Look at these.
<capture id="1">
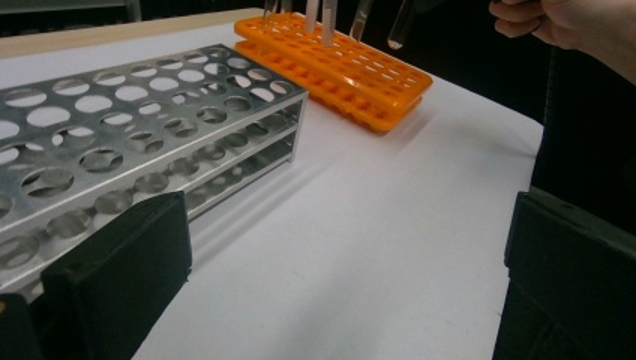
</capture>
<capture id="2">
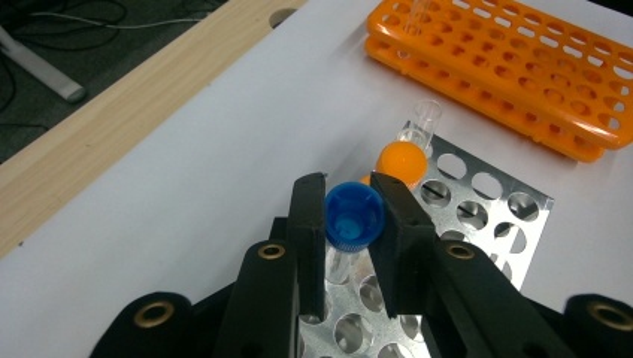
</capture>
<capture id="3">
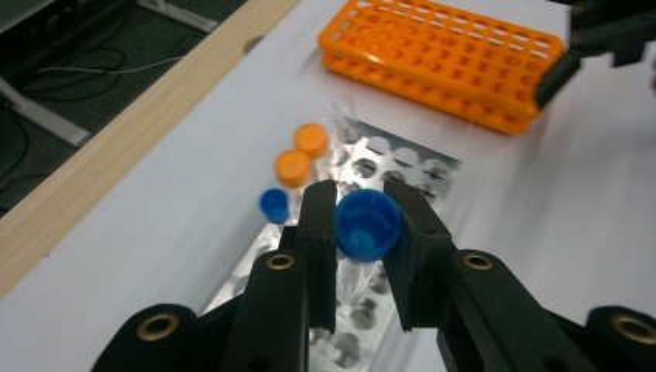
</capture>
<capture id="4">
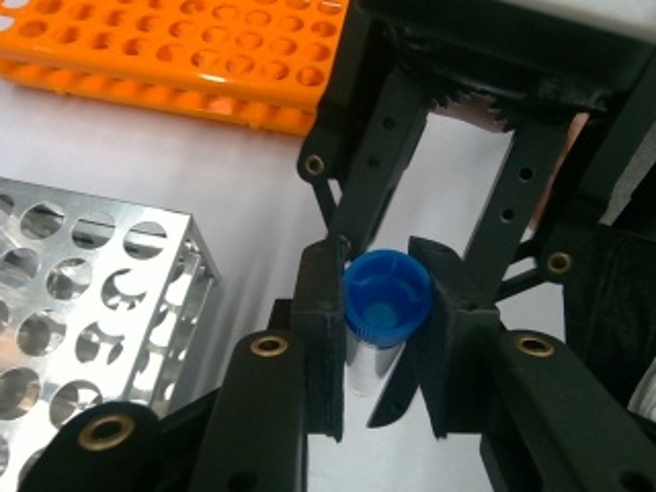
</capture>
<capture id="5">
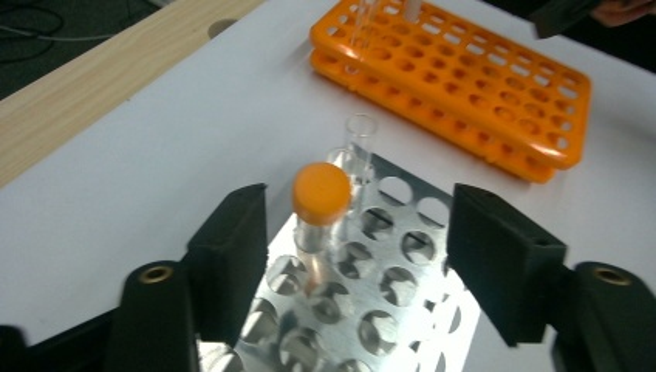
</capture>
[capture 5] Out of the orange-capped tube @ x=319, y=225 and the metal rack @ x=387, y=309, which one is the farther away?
The metal rack is deeper.
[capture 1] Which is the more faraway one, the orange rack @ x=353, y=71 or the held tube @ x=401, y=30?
The farther one is the orange rack.
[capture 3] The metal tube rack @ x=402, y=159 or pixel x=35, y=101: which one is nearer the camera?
The metal tube rack @ x=402, y=159.
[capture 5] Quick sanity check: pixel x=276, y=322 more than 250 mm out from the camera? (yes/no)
no
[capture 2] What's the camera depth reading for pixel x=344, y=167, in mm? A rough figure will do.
The camera is 285 mm from pixel x=344, y=167.
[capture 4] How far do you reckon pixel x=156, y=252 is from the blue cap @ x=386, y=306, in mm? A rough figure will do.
My estimate is 136 mm.
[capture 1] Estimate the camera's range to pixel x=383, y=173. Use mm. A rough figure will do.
The camera is 329 mm from pixel x=383, y=173.
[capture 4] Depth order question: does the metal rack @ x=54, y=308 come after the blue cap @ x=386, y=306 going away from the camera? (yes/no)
yes
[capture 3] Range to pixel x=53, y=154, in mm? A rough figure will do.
1232 mm, roughly.
